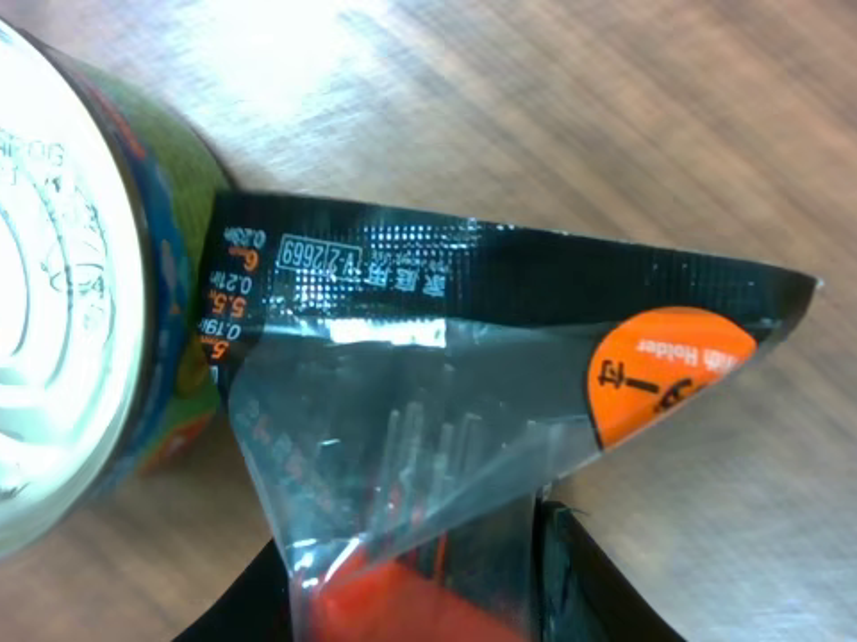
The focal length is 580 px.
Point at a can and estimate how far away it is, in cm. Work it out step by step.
Location: (49, 181)
Edge pixels: (49, 49), (49, 528)
Span in pixels = 528 - 49 = 479 px
Real span: about 5.7 cm
Depth = focal length * real span / span in pixels = 580 * 5.7 / 479 = 6.9 cm
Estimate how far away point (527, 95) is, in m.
0.09
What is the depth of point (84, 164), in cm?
6.5
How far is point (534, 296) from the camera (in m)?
0.07
